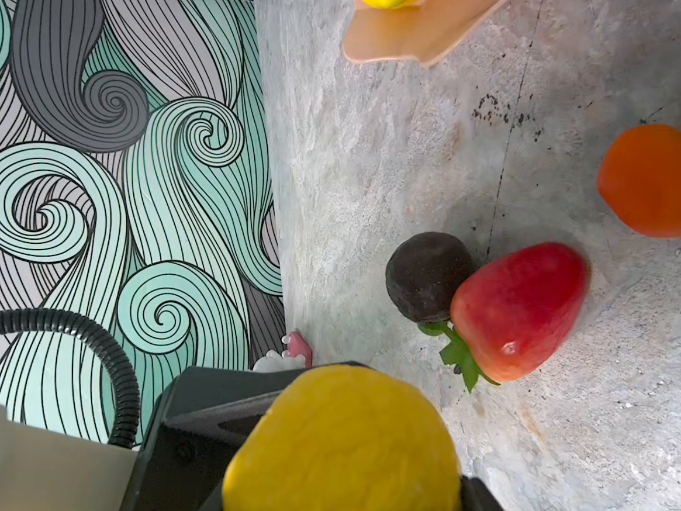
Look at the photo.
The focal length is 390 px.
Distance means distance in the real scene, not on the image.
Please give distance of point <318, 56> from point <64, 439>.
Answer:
45.9 cm.
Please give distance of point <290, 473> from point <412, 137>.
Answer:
29.2 cm.
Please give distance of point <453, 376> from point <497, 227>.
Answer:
11.4 cm.
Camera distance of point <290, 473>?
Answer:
7.6 cm.
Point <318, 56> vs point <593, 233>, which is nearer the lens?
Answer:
Point <593, 233>.
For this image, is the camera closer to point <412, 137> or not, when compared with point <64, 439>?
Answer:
No.
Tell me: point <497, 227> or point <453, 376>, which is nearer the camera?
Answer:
Point <497, 227>.
